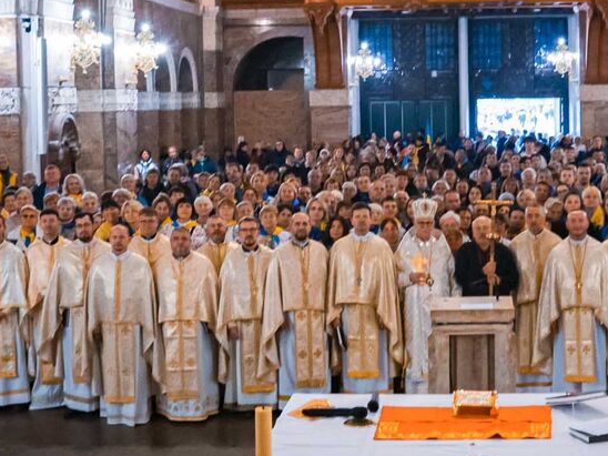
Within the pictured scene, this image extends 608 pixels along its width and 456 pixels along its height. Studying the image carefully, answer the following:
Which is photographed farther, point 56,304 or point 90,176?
point 90,176

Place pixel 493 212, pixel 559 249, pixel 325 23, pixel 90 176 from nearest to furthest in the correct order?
pixel 559 249 → pixel 493 212 → pixel 90 176 → pixel 325 23

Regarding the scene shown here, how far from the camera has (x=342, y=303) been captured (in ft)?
28.7

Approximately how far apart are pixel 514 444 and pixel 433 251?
451 cm

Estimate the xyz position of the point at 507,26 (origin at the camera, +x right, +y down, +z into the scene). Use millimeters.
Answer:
(5058, -5029, 26978)

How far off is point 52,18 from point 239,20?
10.5m

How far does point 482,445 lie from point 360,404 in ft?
2.52

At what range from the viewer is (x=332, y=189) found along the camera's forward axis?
1278cm

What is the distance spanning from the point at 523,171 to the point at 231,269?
647cm

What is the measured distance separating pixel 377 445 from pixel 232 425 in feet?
13.1

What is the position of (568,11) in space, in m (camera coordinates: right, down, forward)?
(6.38, -5.23, 26.01)

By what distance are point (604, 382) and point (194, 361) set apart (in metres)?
3.20

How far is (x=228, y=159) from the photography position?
21.1m

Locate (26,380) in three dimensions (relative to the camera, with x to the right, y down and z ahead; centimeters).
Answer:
(-224, 123, 937)

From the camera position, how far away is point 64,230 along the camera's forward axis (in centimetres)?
1131

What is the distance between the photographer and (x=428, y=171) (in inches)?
626

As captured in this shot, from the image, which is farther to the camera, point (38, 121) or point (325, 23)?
point (325, 23)

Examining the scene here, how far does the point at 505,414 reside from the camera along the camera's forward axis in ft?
16.4

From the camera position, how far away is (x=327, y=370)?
29.1 ft

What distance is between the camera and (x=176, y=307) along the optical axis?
864cm

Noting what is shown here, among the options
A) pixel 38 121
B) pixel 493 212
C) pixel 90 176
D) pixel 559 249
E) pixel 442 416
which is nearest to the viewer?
pixel 442 416

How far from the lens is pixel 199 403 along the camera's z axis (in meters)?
8.67

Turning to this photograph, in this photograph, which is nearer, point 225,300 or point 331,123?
point 225,300
